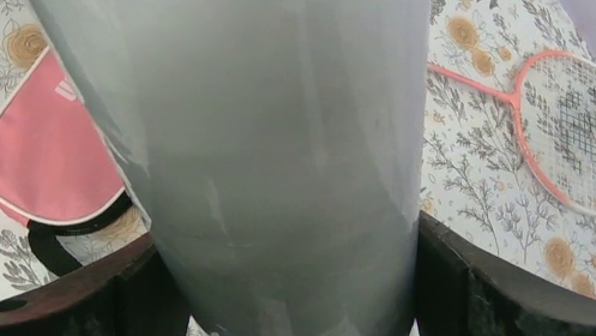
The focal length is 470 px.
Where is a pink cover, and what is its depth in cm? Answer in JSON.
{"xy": [44, 165], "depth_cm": 32.5}
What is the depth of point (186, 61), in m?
0.06
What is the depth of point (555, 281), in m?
0.47
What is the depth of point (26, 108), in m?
0.33
